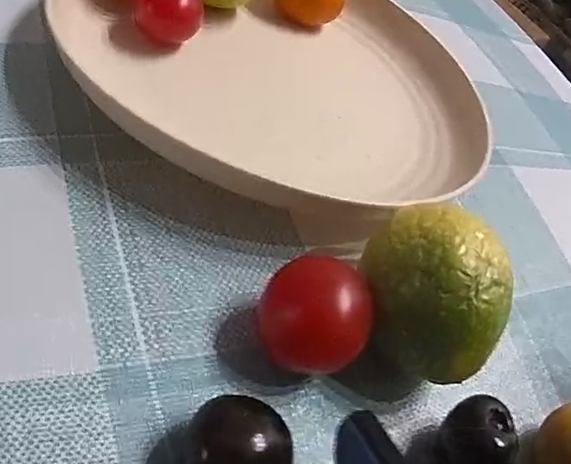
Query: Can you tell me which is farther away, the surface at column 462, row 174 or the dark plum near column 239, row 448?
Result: the surface at column 462, row 174
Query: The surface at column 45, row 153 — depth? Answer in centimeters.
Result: around 18.4 cm
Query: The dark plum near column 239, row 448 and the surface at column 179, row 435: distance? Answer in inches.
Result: around 1.0 in
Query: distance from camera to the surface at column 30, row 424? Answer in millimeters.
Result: around 126 mm
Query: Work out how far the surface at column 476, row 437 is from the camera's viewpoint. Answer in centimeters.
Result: around 15.5 cm
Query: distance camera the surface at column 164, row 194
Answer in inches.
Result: around 7.6 in
